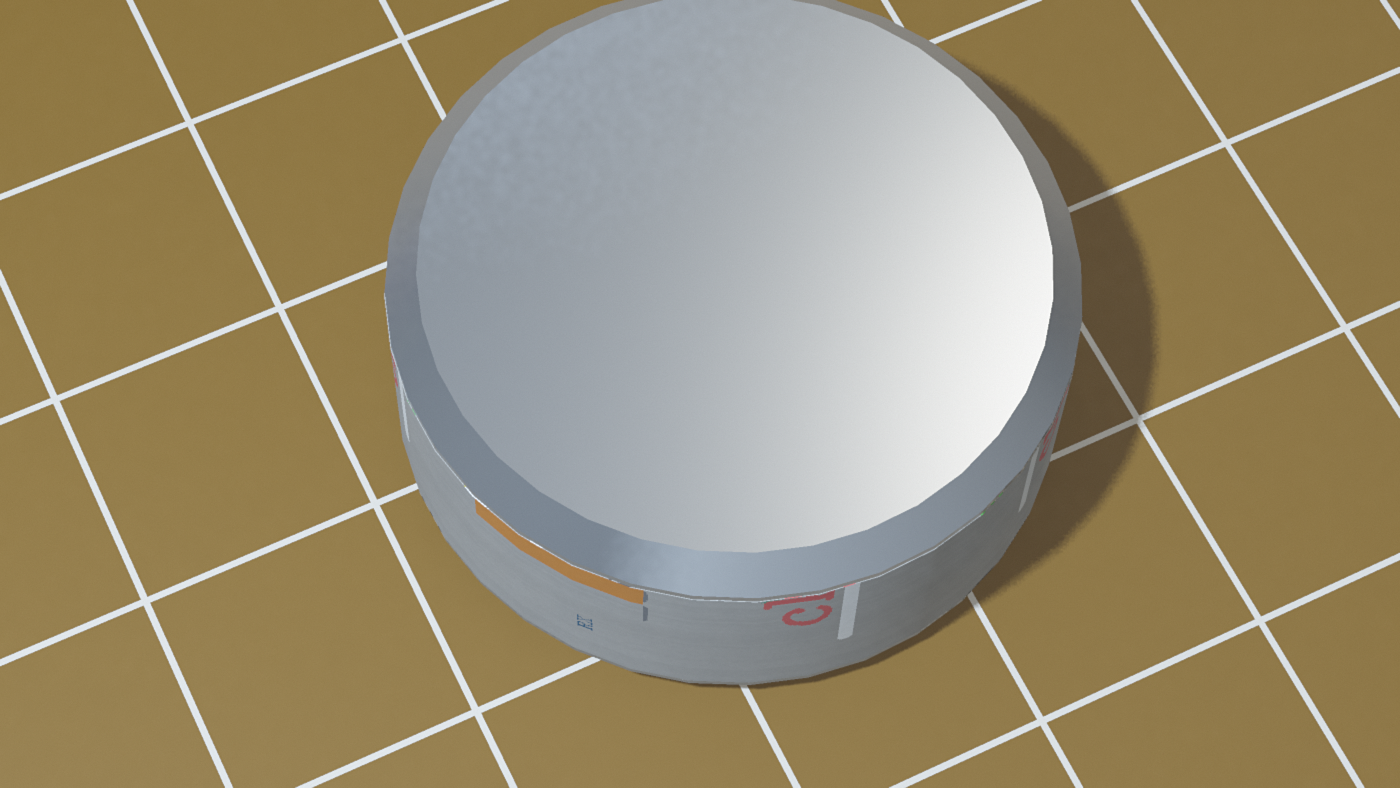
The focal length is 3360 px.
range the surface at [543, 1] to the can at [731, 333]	8.2cm
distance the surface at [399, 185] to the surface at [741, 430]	7.8cm
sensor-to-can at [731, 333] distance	40.1cm
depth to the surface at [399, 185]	45.0cm
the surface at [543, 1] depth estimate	46.4cm
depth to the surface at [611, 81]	41.7cm
